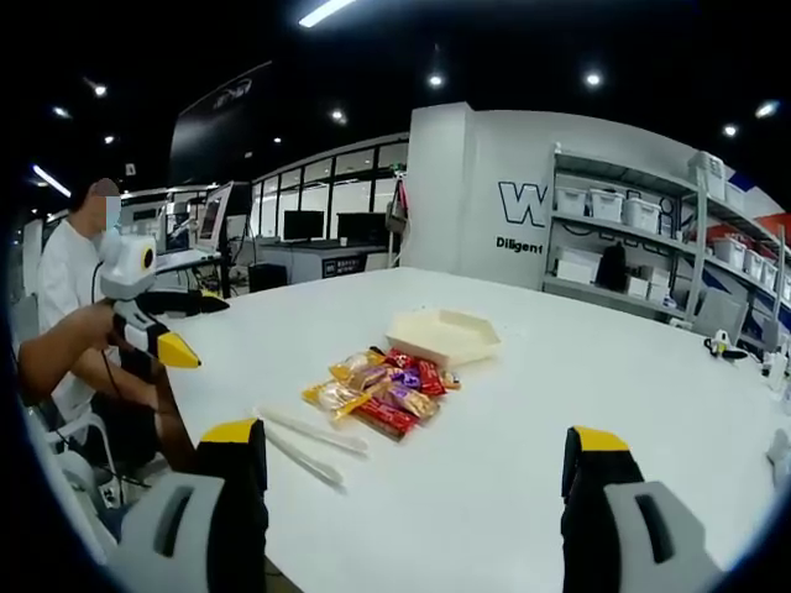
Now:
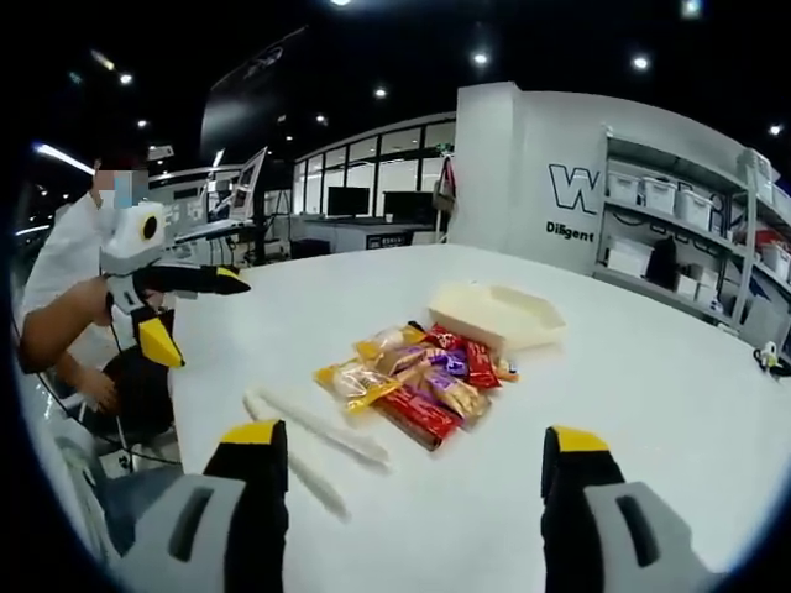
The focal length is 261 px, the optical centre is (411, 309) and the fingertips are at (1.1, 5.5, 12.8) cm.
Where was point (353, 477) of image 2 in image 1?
[344, 463]
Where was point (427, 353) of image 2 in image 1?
[387, 372]
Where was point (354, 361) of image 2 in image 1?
[332, 381]
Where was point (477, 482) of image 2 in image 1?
[433, 460]
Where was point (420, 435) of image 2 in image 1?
[389, 431]
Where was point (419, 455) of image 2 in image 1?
[389, 445]
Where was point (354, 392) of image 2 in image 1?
[335, 405]
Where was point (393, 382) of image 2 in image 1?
[364, 395]
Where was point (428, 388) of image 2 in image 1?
[390, 398]
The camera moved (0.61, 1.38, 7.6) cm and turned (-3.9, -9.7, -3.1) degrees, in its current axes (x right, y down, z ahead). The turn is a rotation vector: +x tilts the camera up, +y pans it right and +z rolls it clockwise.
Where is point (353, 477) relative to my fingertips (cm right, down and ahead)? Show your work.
In image 1: (344, 463)
Lens distortion: large, but it has little effect on this depth
Without the rotation = (344, 463) rotated by (3.9, 9.7, 3.1) degrees = (384, 433)
Disparity in y = 433 − 477 = -44 px
Pixels from centre = 433 − 309 = 124 px
Depth = (focal length × move down − pixels from centre × move ahead) / disparity = (261 × 1.38 − 124 × 7.6) / (-44) = (360.18 − 942.4) / (-44) = -582.22 / (-44) = 13.2 cm
Right of the camera ≈ -3.5 cm
Down from the camera ≈ 10.2 cm
Offset = (right, down, depth) − fingertips = (-3.5, 10.2, 13.2) − (1.1, 5.5, 12.8) = (-4.6, 4.7, 0.4) cm
Between the fingers? no
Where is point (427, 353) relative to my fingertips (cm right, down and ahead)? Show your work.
In image 1: (387, 372)
Lens distortion: small
Without the rotation = (387, 372) rotated by (3.9, 9.7, 3.1) degrees = (428, 353)
Disparity in x = 428 − 427 = 1 px, too small to triangulate
Depth ≈ 26.5 cm
Right of the camera = (x − centre x) × depth / focal length = (427 − 411) × 26.5 / 261 = 1.6 cm
Down from the camera = (y − centre y) × depth / focal length = (353 − 309) × 26.5 / 261 = 4.5 cm
Offset = (right, down, depth) − fingertips = (1.6, 4.5, 26.5) − (1.1, 5.5, 12.8) = (0.5, -1.0, 13.7) cm
Between the fingers? no
